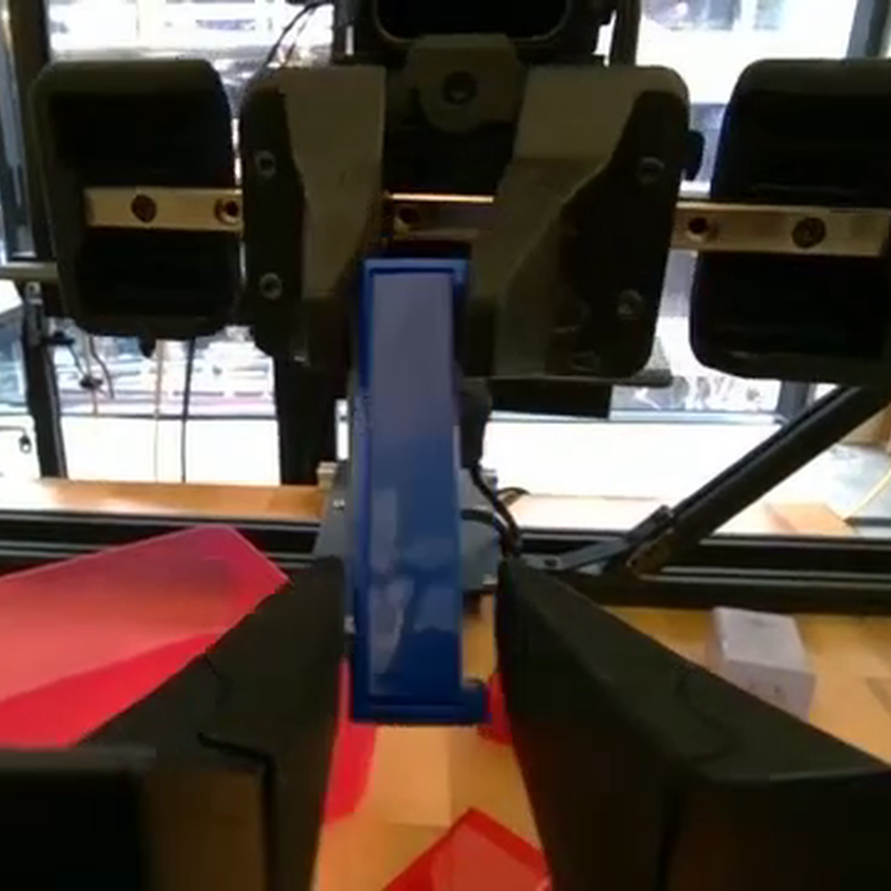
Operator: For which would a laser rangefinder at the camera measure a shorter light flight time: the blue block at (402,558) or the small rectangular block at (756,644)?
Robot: the blue block
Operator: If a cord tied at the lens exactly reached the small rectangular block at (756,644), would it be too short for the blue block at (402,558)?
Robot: no
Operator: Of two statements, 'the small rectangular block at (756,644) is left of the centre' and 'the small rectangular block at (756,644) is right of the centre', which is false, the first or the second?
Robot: the first
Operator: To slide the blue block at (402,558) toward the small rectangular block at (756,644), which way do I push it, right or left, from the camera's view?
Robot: right
